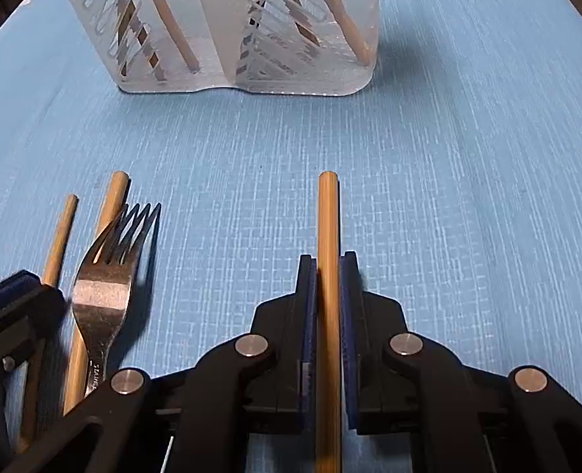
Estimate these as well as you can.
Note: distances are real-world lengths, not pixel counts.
Prompt: What's the as-the-crow-flies distance from pixel (318,60) to pixel (477,123)? Use a full sentence.
Response: Going straight from pixel (318,60) to pixel (477,123) covers 2.8 inches.

Prompt: What's the distance to pixel (281,419) from the camera position? Use a full sentence.
Response: The camera's distance to pixel (281,419) comes out to 2.8 inches.

Prompt: Tell me by how much pixel (18,254) is farther from the camera than pixel (12,355). Use a full sentence.
Response: Pixel (18,254) is farther from the camera than pixel (12,355) by 1.9 inches.

Prompt: How long would a straight line from pixel (304,104) to pixel (281,419) be? Use a full sentence.
Response: Measured point to point, pixel (304,104) and pixel (281,419) are 5.2 inches apart.

Prompt: From the camera, how far is pixel (446,121)? Use a full sentence.
Response: Judging by eye, pixel (446,121) is 5.9 inches from the camera.

